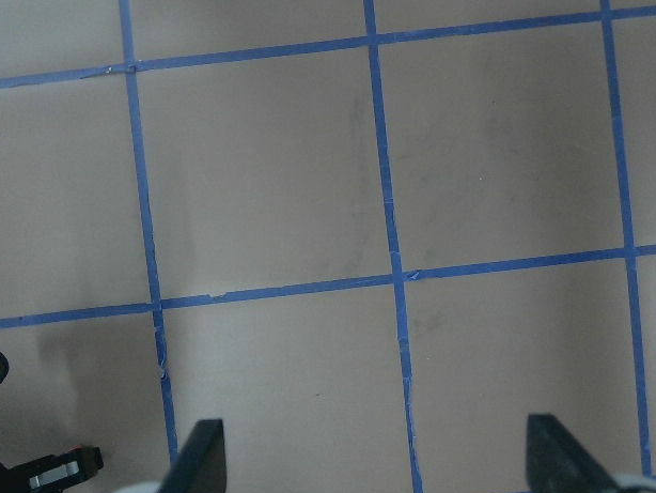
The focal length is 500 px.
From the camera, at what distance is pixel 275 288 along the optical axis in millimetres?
498

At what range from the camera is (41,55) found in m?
0.493

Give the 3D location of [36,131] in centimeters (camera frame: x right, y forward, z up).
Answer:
(-28.8, 49.4, 11.4)

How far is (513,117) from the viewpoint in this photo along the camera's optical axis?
1.620 ft

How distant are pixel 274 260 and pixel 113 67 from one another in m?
0.247

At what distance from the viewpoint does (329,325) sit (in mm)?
499

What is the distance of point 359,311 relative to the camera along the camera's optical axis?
0.499 m

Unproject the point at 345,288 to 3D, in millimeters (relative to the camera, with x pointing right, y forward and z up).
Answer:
(18, 498, -42)

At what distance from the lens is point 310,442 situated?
502 millimetres

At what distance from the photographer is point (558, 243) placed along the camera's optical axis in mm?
497

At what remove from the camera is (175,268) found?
497 millimetres

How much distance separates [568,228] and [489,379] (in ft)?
0.564

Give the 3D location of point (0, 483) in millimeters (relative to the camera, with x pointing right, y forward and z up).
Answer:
(-247, 374, -179)

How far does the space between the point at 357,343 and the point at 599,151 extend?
311mm

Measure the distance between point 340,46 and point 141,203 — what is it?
0.251 meters

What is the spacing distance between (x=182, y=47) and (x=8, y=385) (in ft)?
1.245

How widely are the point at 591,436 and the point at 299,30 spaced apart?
505mm

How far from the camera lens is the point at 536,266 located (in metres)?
0.498
